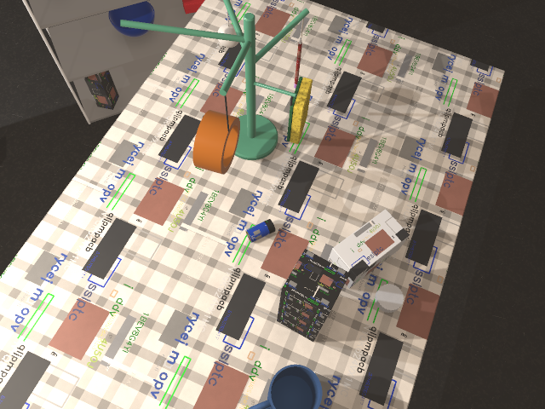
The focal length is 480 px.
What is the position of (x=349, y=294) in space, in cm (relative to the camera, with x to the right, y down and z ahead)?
(14.0, 16.3, 86.5)

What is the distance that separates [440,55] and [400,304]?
62.5 cm

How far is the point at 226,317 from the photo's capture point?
2.765 feet

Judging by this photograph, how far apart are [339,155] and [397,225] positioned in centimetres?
21.8

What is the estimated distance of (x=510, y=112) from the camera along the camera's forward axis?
6.575 feet

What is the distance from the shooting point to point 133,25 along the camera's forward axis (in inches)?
28.39

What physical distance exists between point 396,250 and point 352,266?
0.417ft

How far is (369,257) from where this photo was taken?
0.819 metres

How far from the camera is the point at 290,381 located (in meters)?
0.795

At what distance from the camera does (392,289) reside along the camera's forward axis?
33.57 inches

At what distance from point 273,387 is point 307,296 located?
22.5 centimetres

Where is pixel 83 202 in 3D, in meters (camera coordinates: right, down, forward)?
(-0.357, -0.004, 0.932)

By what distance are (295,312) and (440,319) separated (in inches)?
41.68

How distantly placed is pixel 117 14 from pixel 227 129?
126.5cm

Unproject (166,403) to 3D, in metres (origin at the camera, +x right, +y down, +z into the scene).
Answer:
(-0.169, 0.318, 0.781)

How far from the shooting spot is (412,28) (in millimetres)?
2200

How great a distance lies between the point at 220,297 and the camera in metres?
0.858

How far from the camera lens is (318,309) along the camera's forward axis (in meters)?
0.650
